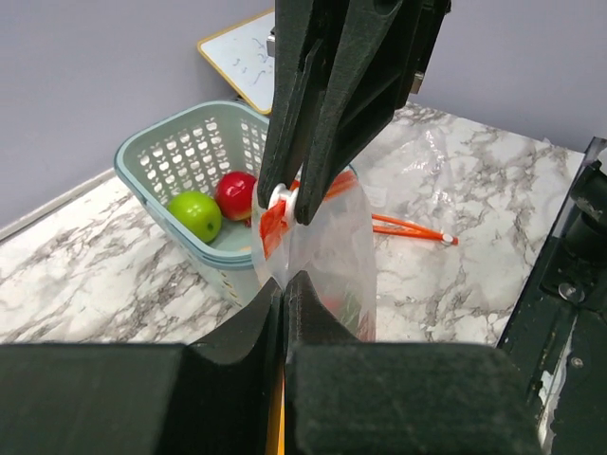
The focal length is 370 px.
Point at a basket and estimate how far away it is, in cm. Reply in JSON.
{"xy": [211, 139], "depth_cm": 54.9}
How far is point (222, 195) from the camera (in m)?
0.560
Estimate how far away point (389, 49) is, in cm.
14.9
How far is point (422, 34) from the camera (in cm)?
14.7
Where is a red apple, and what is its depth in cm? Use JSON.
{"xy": [234, 189], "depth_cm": 55.6}
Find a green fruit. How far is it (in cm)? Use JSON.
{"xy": [194, 209], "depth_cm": 52.7}
